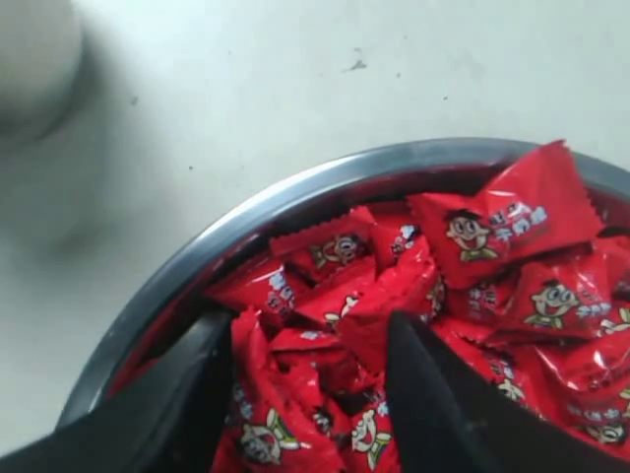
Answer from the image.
Estimate the vertical offset, in the gripper frame, from the end-effector axis to the red candy near column 530, row 211.
(A) up 2.9 cm
(B) down 2.9 cm
(A) up 2.9 cm
After a 4 cm push forward along its pointing axis, is the end effector still shy of the red candy near column 530, row 211?
(A) Yes
(B) No
(B) No
